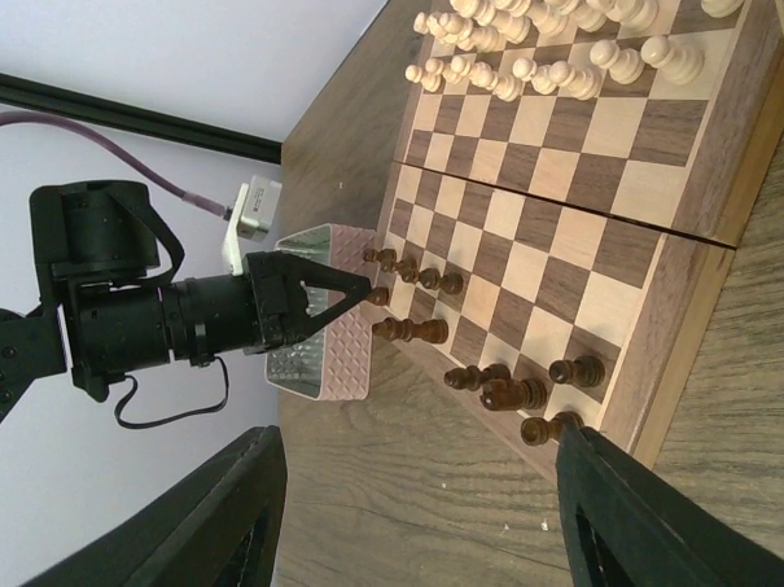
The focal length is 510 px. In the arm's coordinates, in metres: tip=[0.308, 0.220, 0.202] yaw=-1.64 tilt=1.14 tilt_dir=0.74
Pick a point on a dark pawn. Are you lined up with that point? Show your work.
Dark pawn: at (583, 372)
Going straight down, the gripper lands: right of the image
Gap right in the image ~ -0.081 m
Gap up in the image ~ 0.024 m
Image right, in the arm's axes = (cos(yaw), sin(yaw)) = (cos(-1.64), sin(-1.64)) = (-0.069, -0.998)
Image up, in the arm's axes = (-sin(yaw), cos(yaw)) = (0.998, -0.069)
Move = gap right * image right + gap up * image up = -0.081 * (-0.069, -0.998) + 0.024 * (0.998, -0.069) = (0.030, 0.079) m
Goal = tip + move = (0.308, 0.220) + (0.030, 0.079) = (0.338, 0.299) m
Length of the move = sqrt(0.030**2 + 0.079**2) = 0.085 m
Lined up (within 0.02 m)? 0.085 >= 0.02, so no
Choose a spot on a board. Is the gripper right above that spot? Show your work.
Board: at (565, 281)
Going straight down, the gripper lands: right of the image
Gap right in the image ~ -0.097 m
Gap up in the image ~ 0.073 m
Image right, in the arm's axes = (cos(yaw), sin(yaw)) = (cos(-1.64), sin(-1.64)) = (-0.069, -0.998)
Image up, in the arm's axes = (-sin(yaw), cos(yaw)) = (0.998, -0.069)
Move = gap right * image right + gap up * image up = -0.097 * (-0.069, -0.998) + 0.073 * (0.998, -0.069) = (0.080, 0.092) m
Goal = tip + move = (0.308, 0.220) + (0.080, 0.092) = (0.388, 0.312) m
Length of the move = sqrt(0.080**2 + 0.092**2) = 0.122 m
Lined up (within 0.02 m)? 0.122 >= 0.02, so no
